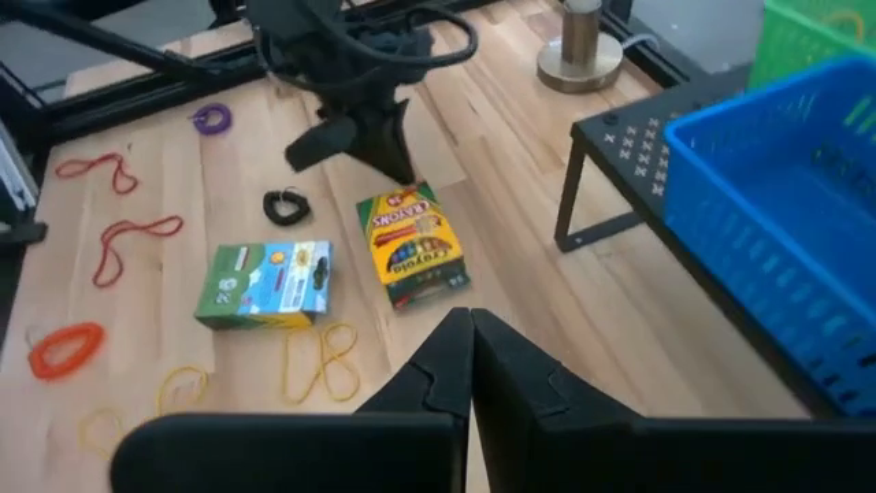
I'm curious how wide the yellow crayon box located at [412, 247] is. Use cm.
Approximately 6.9 centimeters.
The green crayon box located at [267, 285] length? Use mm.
Looks like 113 millimeters.
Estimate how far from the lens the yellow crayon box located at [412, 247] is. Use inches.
Somewhere near 14.1 inches.
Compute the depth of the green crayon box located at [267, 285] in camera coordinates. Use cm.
37.9 centimeters or so.
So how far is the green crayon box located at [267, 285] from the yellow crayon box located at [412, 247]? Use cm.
About 13.1 centimeters apart.
